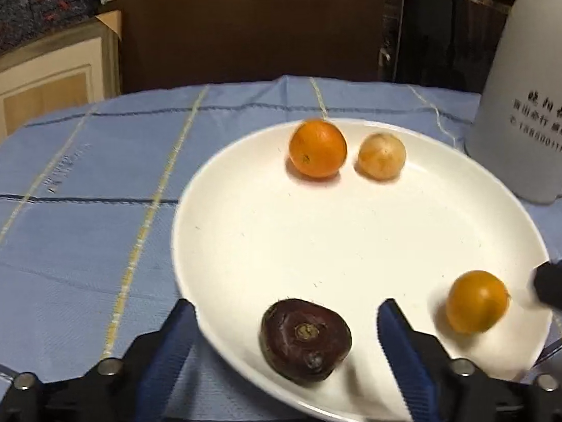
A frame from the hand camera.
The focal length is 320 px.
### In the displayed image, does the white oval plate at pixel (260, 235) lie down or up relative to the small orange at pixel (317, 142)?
down

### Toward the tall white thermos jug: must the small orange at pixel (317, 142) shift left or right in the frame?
right

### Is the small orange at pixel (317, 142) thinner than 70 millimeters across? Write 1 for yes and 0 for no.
1

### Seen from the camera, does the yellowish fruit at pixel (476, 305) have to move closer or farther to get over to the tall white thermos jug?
farther

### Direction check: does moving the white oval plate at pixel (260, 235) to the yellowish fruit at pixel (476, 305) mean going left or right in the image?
right

